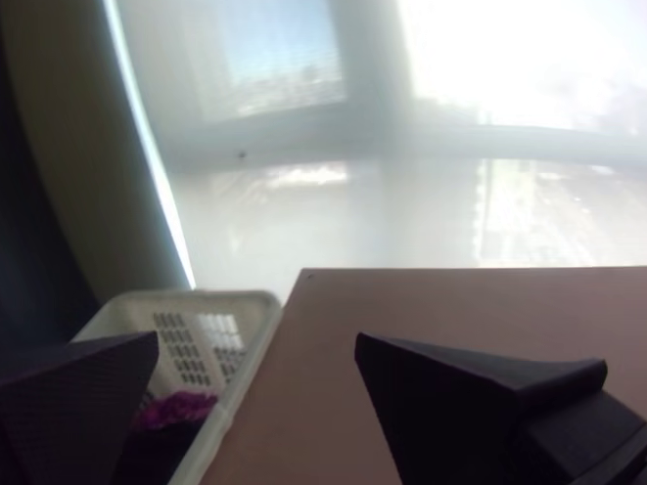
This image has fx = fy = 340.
line length point column 449, row 72 to the white plastic basket located at column 200, row 300 = 599 millimetres
line length point column 69, row 45 to point column 232, row 14 = 530 millimetres
line length point column 437, row 321 to point column 57, row 50 = 1149 millimetres
